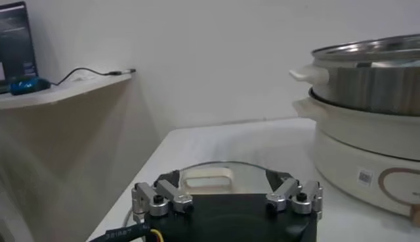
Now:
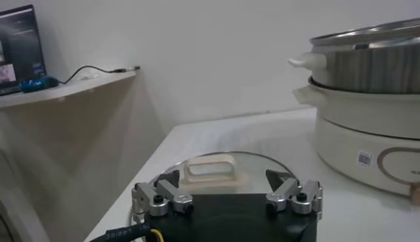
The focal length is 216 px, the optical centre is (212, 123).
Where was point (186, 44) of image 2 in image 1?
[184, 48]
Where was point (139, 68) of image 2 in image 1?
[135, 70]
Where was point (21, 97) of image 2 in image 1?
[11, 101]
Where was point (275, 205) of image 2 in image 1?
on the gripper
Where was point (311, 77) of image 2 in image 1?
[311, 90]
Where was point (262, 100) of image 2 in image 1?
[259, 107]
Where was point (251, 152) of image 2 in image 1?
[248, 162]
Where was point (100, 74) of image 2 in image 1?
[95, 76]
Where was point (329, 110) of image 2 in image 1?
[330, 125]
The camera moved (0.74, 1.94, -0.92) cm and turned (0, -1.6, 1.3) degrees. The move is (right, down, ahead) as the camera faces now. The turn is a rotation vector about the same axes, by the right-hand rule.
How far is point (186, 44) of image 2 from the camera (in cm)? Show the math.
In image 1: (184, 48)
Lens distortion: small
With the camera's turn undone = (184, 48) rotated by (0, 1.6, -1.3) degrees = (188, 49)
Shift in y = 49 − 44 = 5 px, too small to triangulate
Depth ≈ 67.9 cm
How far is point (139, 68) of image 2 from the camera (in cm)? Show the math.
In image 1: (135, 70)
Lens distortion: small
With the camera's turn undone = (135, 70) rotated by (0, 1.6, -1.3) degrees = (141, 72)
Shift in y = 72 − 68 = 4 px, too small to triangulate
Depth ≈ 71.9 cm
